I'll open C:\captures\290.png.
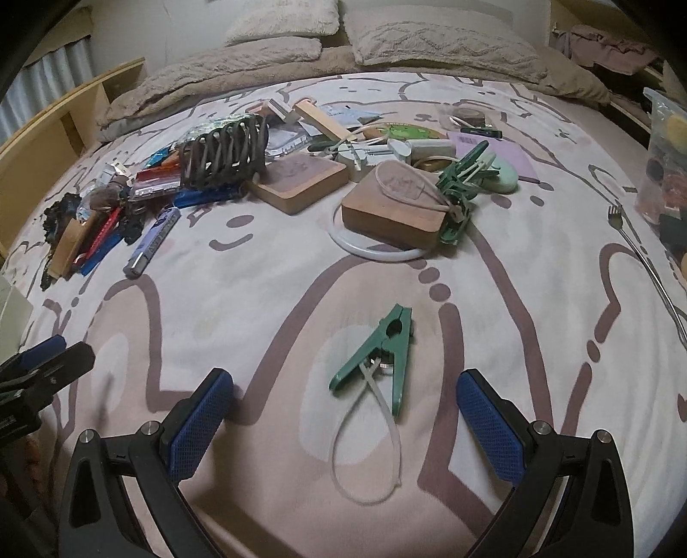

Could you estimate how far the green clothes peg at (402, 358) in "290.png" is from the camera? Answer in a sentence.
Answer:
Along the camera's viewing axis, the green clothes peg at (402, 358) in "290.png" is 10.9 cm out.
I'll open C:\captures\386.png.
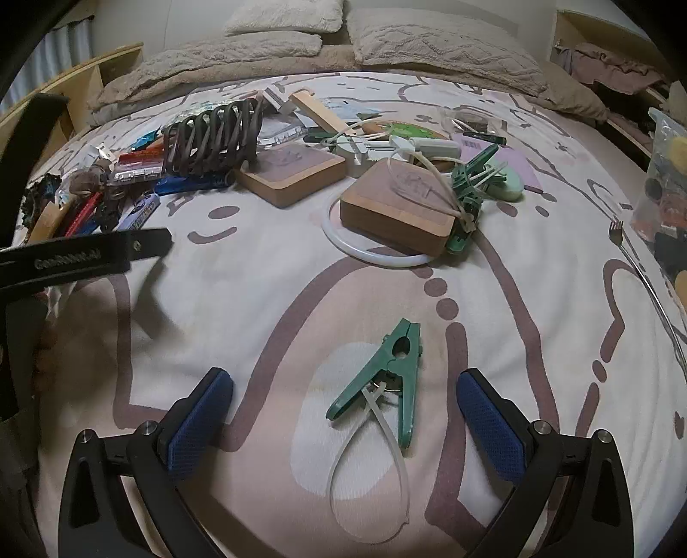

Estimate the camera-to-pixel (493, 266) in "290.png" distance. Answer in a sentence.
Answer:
Seen from the camera, pixel (493, 266) in "290.png" lies at a depth of 14.2 cm.
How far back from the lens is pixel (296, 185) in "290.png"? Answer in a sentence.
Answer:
Relative to the camera, pixel (296, 185) in "290.png" sits at a depth of 18.6 cm.
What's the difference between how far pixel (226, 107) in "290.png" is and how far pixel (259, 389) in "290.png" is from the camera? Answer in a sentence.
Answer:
Along the optical axis, pixel (226, 107) in "290.png" is offset behind pixel (259, 389) in "290.png" by 33.4 cm.
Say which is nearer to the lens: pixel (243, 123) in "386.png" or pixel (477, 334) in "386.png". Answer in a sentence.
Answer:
Looking at pixel (243, 123) in "386.png" and pixel (477, 334) in "386.png", what sits nearer the lens is pixel (477, 334) in "386.png".
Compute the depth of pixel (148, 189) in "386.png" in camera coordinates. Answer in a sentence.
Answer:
In camera coordinates, pixel (148, 189) in "386.png" has a depth of 18.6 cm.
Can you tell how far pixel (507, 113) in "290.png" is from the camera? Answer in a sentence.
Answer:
In camera coordinates, pixel (507, 113) in "290.png" has a depth of 32.8 cm.
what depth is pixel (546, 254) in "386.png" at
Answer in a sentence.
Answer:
In camera coordinates, pixel (546, 254) in "386.png" has a depth of 14.2 cm.
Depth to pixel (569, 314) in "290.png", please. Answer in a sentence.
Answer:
The z-distance from the camera to pixel (569, 314) in "290.png" is 11.6 cm.
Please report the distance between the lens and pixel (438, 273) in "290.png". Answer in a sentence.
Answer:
The depth of pixel (438, 273) in "290.png" is 14.3 cm.
